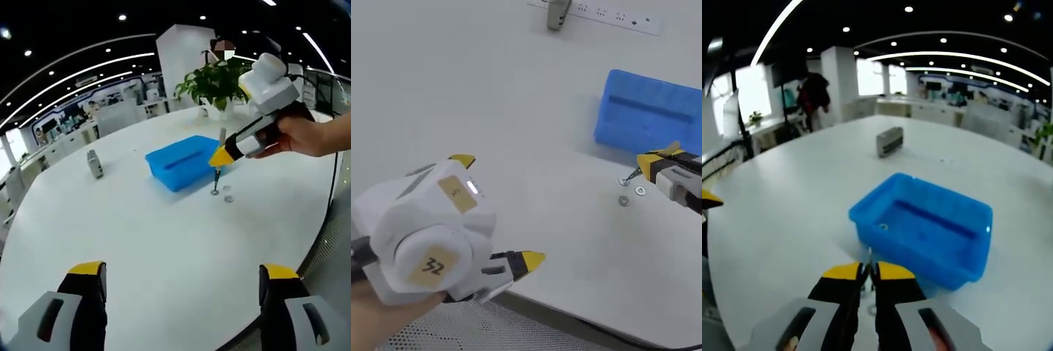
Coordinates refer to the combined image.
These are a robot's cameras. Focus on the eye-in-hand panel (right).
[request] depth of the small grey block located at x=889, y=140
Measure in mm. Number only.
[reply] 428
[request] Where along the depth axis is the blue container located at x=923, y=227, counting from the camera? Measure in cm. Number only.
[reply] 22.1
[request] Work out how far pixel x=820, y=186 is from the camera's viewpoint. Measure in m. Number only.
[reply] 0.329
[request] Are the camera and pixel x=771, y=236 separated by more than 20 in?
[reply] no
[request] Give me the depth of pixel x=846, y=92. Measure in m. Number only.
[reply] 3.425
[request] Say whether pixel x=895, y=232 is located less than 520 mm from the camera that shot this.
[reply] yes
